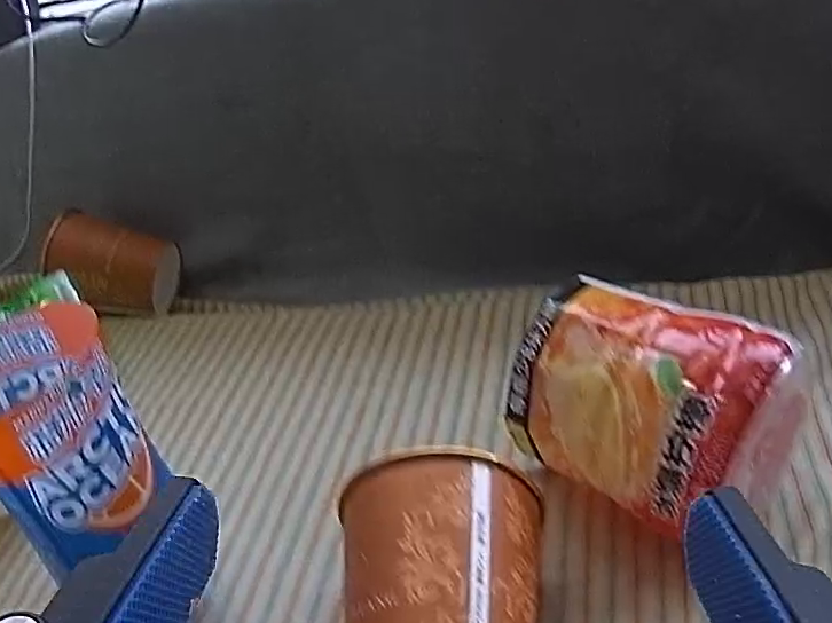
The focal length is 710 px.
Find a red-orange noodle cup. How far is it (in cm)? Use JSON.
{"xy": [654, 417], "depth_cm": 22.0}
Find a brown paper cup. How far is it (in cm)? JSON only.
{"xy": [442, 601], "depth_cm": 18.2}
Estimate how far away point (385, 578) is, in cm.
19.2
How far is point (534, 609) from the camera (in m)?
0.199
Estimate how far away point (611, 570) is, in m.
0.245
